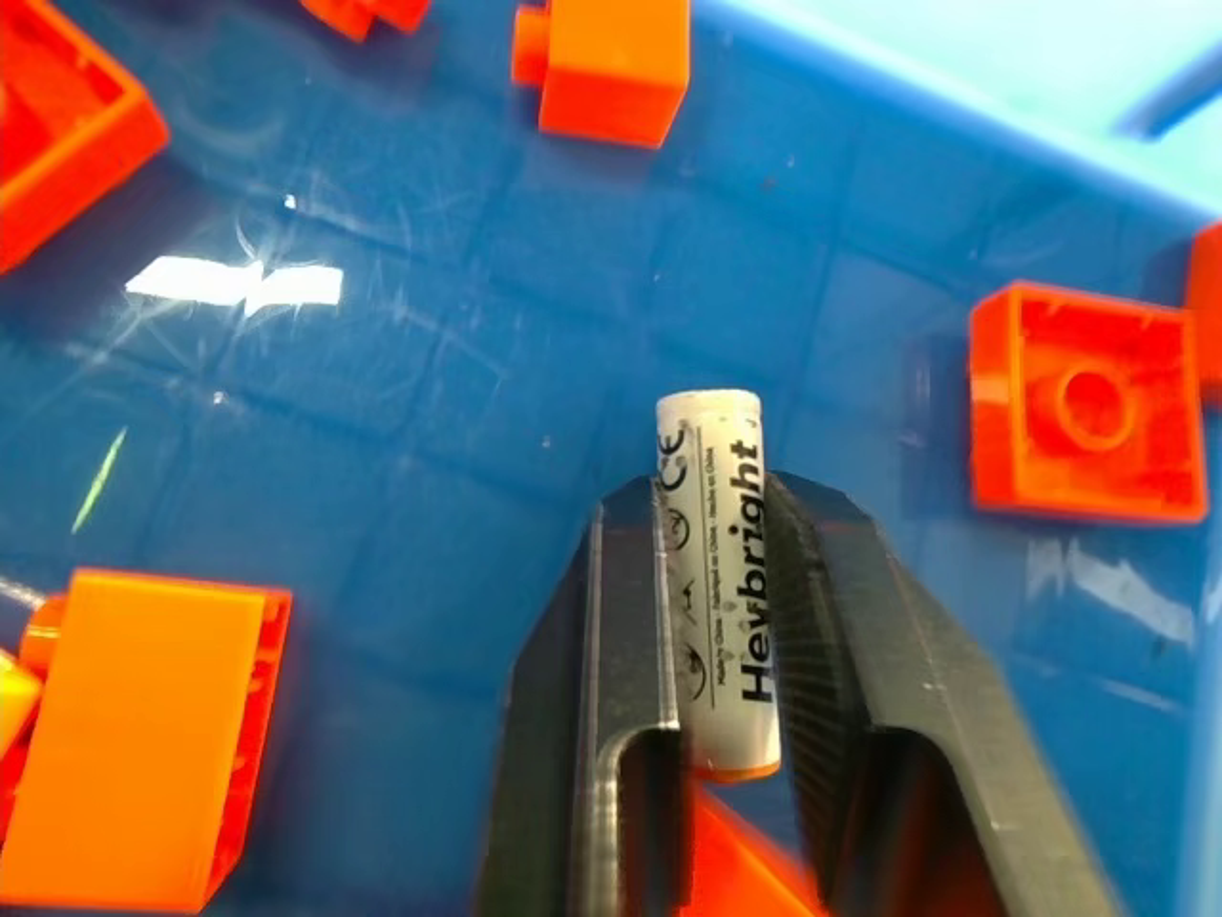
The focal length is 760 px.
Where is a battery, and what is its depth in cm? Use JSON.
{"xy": [715, 574], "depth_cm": 9.4}
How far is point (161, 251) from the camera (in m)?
0.119
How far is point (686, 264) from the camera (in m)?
0.136
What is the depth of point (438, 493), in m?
0.120
